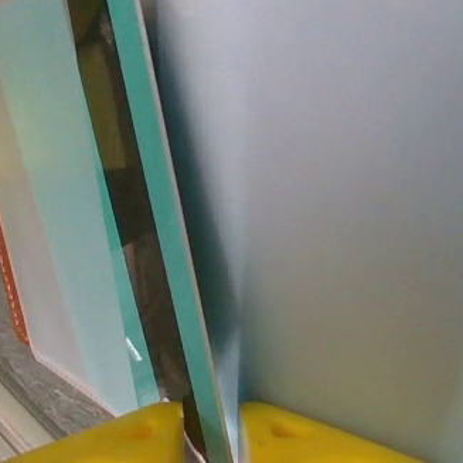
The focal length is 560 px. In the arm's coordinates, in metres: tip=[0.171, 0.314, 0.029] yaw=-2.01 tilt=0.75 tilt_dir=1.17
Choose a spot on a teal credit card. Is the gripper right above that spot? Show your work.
Teal credit card: at (68, 41)
Going straight down, the gripper lands at: (213, 428)
Gap right in the image ≈ -0.031 m
Gap up in the image ≈ 0.059 m
Image right, in the arm's axes = (cos(yaw), sin(yaw)) = (cos(-2.01), sin(-2.01)) = (-0.425, -0.905)
Image up, in the arm's axes = (-sin(yaw), cos(yaw)) = (0.905, -0.425)
Move = gap right * image right + gap up * image up = -0.031 * (-0.425, -0.905) + 0.059 * (0.905, -0.425) = (0.067, 0.003) m
Target = tip + move = (0.171, 0.314) + (0.067, 0.003) = (0.238, 0.317) m
Length of the move = sqrt(0.067^2 + 0.003^2) = 0.067 m
Lined up (within 0.02 m)? 0.067 >= 0.02, so no
